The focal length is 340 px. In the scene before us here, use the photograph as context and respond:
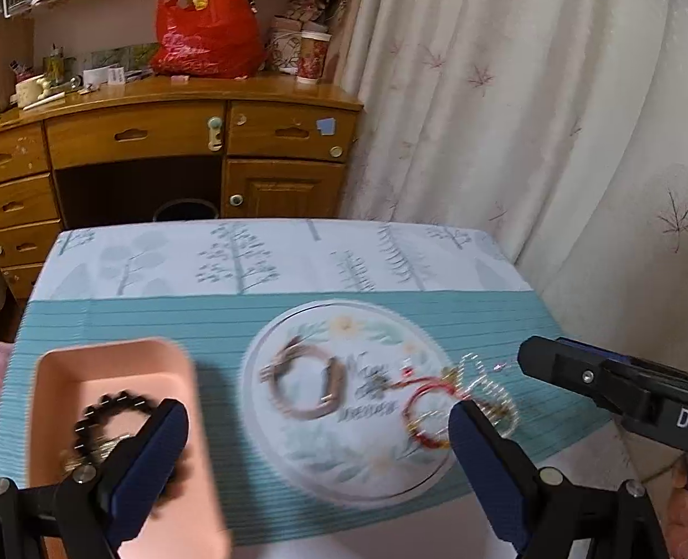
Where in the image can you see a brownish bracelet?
[303,384]

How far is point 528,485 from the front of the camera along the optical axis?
6.4 centimetres

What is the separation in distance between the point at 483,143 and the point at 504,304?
1.072ft

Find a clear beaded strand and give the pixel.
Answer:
(486, 383)

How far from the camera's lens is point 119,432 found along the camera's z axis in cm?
19.4

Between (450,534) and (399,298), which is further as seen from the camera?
(399,298)

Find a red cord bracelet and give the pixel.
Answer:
(422, 406)

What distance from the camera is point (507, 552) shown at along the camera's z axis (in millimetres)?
189

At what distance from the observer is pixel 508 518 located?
0.06 meters

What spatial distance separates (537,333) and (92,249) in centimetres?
57.1

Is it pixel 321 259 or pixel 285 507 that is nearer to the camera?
pixel 285 507

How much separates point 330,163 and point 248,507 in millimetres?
873

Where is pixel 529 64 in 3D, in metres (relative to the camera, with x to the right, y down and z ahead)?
(0.320, -0.370, 0.431)

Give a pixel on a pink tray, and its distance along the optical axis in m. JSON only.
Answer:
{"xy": [106, 368], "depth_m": 0.213}

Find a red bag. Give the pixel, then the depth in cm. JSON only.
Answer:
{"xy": [206, 30], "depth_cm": 65.4}

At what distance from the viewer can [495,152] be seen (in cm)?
55.3

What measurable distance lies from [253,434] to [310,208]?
836 millimetres

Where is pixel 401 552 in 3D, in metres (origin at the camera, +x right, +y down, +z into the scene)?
(0.046, 0.191, 0.184)

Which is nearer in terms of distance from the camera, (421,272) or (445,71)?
(421,272)

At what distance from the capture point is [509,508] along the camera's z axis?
0.06 metres

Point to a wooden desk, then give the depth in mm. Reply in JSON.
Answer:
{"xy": [162, 129], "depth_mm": 696}

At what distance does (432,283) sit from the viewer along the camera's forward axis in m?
0.42

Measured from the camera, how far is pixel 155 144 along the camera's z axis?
28.15 inches
